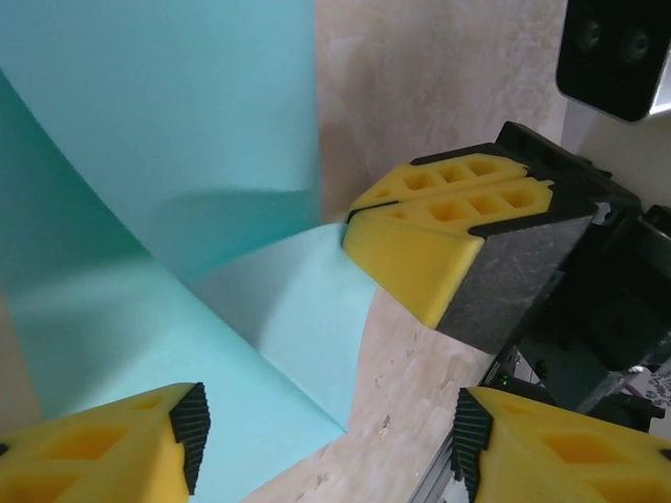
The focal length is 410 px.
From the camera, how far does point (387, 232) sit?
0.12 m

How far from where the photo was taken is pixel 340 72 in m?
0.15

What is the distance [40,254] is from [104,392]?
37 millimetres

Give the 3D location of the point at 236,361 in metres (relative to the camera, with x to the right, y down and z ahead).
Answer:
(-0.030, 0.034, 0.133)

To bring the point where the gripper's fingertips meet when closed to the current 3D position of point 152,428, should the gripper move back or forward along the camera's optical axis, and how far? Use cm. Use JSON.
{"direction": "back", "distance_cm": 2.4}

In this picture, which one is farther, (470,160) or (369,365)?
(369,365)

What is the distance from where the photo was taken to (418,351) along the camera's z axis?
0.27m

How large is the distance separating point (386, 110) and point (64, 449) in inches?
6.24

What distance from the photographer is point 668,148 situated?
127 millimetres

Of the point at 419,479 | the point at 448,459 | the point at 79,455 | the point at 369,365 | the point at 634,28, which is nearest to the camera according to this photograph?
the point at 79,455

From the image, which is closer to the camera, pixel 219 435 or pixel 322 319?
pixel 219 435

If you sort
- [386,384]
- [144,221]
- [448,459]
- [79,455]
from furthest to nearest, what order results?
[448,459] > [386,384] > [144,221] > [79,455]

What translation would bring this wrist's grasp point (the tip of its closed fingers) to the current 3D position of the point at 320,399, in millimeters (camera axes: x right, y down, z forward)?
(-4, 28, 82)

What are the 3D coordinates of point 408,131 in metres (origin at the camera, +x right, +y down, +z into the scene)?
(0.038, -0.058, 0.195)

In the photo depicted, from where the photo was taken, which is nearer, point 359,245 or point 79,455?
point 79,455

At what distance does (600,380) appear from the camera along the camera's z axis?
5.16 inches

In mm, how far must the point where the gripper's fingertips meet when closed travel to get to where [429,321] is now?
47

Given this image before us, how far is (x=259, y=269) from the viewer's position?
5.18 inches

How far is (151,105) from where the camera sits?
94 millimetres

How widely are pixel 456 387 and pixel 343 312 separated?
0.764 feet

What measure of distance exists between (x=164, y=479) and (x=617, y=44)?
165 mm

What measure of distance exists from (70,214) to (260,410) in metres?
0.09

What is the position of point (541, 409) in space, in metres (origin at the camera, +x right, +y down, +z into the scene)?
(0.041, 0.029, 0.078)

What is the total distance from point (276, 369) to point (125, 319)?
6.5cm

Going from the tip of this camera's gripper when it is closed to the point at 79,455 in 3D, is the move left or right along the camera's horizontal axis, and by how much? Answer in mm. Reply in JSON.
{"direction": "left", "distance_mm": 44}

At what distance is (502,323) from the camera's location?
13.5 centimetres

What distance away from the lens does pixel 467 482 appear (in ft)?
0.29
